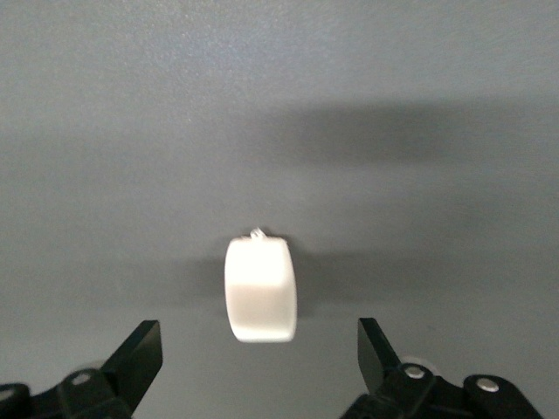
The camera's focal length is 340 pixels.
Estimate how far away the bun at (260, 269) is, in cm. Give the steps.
Physical size ≈ 6.7 cm
Edges: (260, 230), (260, 342)
Apparent size = 342 - 230 = 112 px
Depth = focal length · physical size / apparent size = 340 · 6.7 / 112 = 20.3 cm
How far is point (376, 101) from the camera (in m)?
0.17
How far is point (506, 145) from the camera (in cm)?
17.7
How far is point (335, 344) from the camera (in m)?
0.23
